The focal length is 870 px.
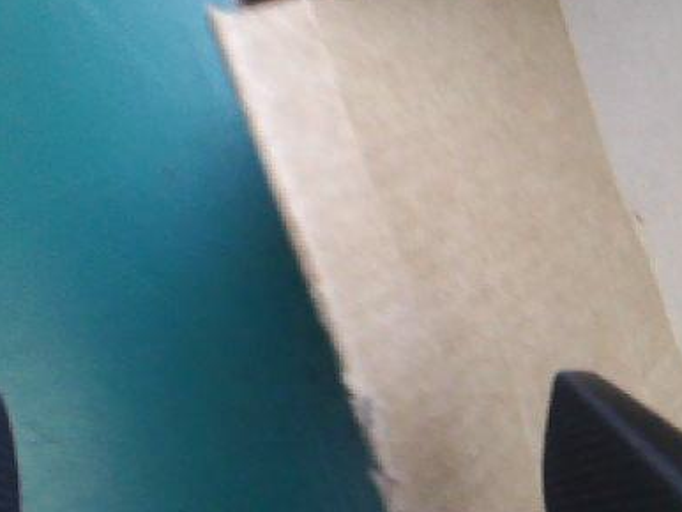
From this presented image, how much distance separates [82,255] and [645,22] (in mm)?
164

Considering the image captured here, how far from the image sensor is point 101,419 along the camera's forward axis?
0.25 metres

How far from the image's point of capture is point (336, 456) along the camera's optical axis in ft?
0.82

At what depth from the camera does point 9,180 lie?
0.24m

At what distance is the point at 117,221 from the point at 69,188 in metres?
0.02

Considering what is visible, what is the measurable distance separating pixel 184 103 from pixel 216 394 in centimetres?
8.2

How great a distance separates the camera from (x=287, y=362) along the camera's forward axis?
246mm

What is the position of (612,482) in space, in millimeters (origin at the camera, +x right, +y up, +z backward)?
(30, -25, -103)

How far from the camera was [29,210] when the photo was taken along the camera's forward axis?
0.24m

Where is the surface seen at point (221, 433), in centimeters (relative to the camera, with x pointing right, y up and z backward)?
(-3.4, -5.0, -24.8)

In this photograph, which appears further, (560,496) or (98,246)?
(98,246)

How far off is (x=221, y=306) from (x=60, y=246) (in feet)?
0.16

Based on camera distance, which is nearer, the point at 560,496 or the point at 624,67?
the point at 560,496

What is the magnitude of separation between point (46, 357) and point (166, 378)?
1.36 inches

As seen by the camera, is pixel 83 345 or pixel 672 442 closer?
pixel 672 442

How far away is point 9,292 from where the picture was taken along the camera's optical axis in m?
0.24

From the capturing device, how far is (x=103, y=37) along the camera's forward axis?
232 mm

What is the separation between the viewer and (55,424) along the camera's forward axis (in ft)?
0.81

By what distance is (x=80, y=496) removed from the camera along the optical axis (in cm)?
24.9

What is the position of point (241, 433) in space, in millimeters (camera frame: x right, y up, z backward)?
(-28, -50, -248)

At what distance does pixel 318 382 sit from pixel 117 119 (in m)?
0.09
